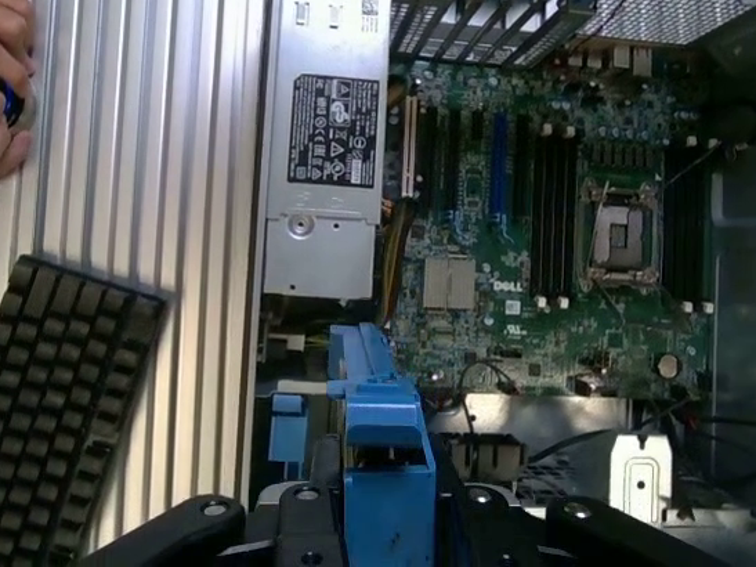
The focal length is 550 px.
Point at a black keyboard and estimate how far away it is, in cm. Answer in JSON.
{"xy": [58, 374], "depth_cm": 42.2}
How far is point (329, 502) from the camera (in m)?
0.097
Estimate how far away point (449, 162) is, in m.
0.472
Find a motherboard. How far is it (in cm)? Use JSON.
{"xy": [556, 263], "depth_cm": 47.7}
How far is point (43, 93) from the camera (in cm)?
46.6
